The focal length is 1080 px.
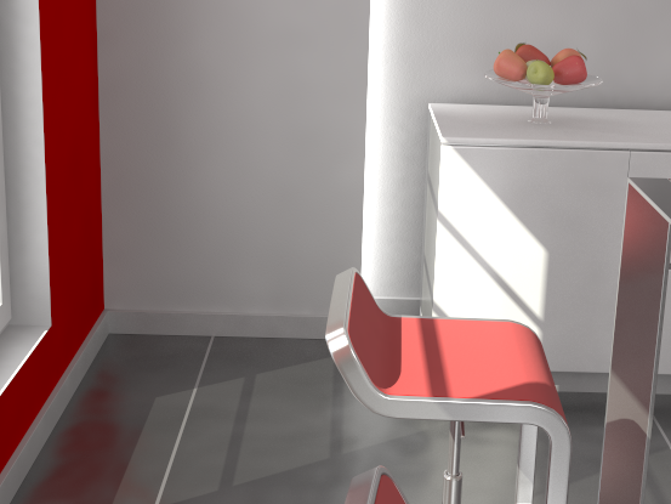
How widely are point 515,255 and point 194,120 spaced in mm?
1238

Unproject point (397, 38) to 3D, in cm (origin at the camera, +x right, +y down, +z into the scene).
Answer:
(23, -79, 394)

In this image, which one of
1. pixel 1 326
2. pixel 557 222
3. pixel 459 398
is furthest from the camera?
pixel 557 222

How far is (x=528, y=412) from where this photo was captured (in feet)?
6.19

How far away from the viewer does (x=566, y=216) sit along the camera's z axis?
3.43m

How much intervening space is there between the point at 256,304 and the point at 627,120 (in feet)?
4.94

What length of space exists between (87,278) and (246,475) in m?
1.05

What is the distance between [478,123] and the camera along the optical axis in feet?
11.8

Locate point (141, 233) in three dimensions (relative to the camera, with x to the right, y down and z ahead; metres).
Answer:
(-0.71, -0.07, 3.97)

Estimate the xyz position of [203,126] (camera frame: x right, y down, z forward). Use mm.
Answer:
(-472, -447, 3841)

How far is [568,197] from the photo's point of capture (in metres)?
3.41

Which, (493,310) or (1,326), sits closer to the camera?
(1,326)

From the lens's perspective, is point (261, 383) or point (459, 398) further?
point (261, 383)

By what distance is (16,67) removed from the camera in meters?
3.10

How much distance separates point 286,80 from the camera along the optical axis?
3.79m

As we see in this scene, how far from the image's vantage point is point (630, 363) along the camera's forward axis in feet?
8.23

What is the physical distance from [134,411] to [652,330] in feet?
5.66

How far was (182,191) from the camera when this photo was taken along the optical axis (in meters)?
3.92

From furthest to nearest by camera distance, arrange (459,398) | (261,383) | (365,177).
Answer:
(365,177) → (261,383) → (459,398)

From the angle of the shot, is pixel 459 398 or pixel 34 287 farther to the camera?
pixel 34 287

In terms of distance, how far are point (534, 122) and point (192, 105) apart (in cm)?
120

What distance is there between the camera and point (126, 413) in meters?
3.46

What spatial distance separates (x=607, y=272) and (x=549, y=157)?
438 millimetres
